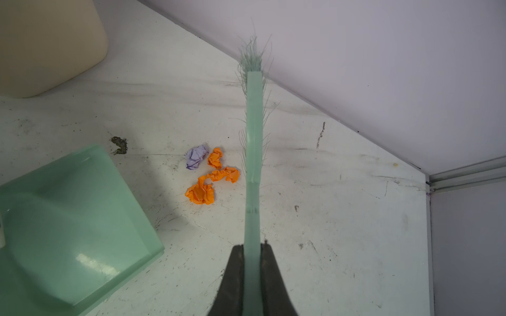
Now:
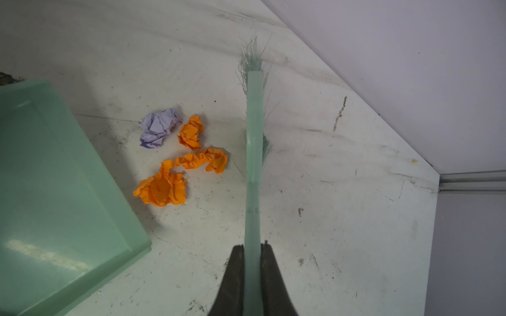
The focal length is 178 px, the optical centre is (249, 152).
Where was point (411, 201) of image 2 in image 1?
[398, 198]
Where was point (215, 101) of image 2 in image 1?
[228, 137]
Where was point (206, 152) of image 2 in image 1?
[225, 169]
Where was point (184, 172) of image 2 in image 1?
[212, 183]
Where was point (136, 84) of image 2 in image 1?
[181, 133]
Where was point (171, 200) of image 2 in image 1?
[205, 201]
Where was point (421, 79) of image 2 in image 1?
[377, 102]
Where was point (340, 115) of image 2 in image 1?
[321, 136]
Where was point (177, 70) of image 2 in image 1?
[204, 121]
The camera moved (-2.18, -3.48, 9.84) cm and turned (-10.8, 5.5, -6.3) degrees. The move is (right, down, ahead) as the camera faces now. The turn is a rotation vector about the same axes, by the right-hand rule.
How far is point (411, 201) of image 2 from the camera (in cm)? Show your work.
Match in image 1: (398, 198)
Lens distortion: small
With the camera's turn undone = (398, 198) rotated by (10.8, -5.5, 6.3) degrees = (363, 175)
Parallax in x = 363 - 411 = -48 px
Pixels from centre = 363 - 249 = 114 px
Depth = (focal length × move right - pixels from centre × move ahead) / parallax = (178 × (-2.18) - 114 × 9.84) / (-48) = (-388.04 - 1121.76) / (-48) = -1509.8 / (-48) = 31.5 cm
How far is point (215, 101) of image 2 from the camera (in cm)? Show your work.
Match in image 1: (228, 137)
Lens distortion: small
With the camera's turn undone = (228, 137) rotated by (10.8, -5.5, 6.3) degrees = (213, 98)
Parallax in y = 98 - 101 = -3 px, too small to triangulate
Depth ≈ 21.2 cm
